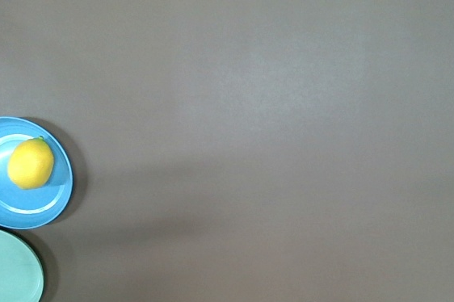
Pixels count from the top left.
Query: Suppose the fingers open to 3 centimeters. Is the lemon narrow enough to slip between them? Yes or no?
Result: no
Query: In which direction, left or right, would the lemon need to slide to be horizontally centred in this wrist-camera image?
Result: right
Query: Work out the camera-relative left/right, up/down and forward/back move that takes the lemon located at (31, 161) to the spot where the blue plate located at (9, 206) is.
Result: left 8.2 centimeters, down 7.5 centimeters, forward 6.5 centimeters
